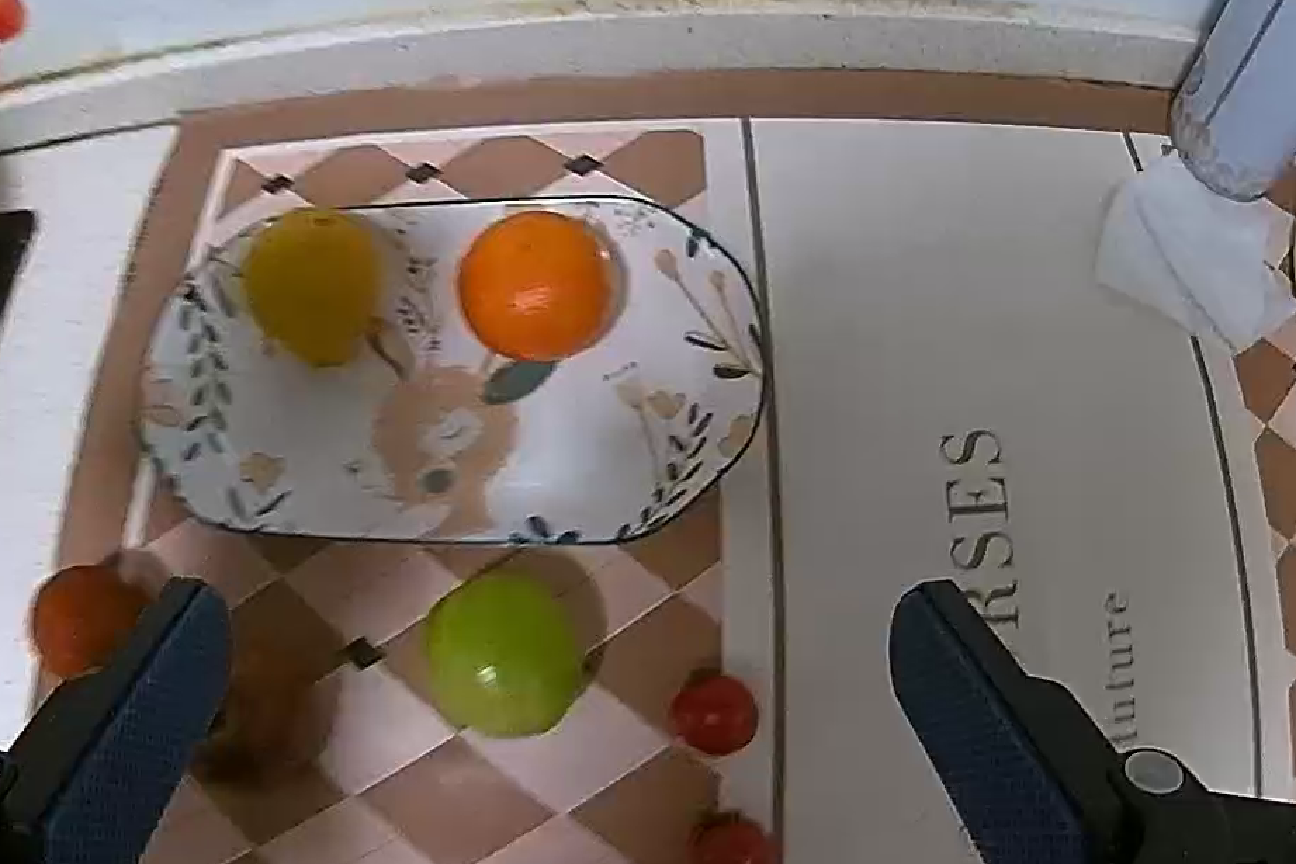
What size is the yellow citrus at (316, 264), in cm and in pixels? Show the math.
Physical size ≈ 6.1 cm
Edges: (285, 349), (335, 213)
Apparent size = √((335 − 285)² + (349 − 213)²) = 145 px
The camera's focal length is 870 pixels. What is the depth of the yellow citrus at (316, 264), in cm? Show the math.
Distance = focal length × physical size / apparent size = 870 × 6.1 / 145 = 36.6 cm
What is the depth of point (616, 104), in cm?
44.7
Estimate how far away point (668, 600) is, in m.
0.331
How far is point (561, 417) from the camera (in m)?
0.363
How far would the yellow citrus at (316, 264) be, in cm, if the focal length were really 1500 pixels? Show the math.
Distance = focal length × physical size / apparent size = 1500 × 6.1 / 145 = 63.1 cm
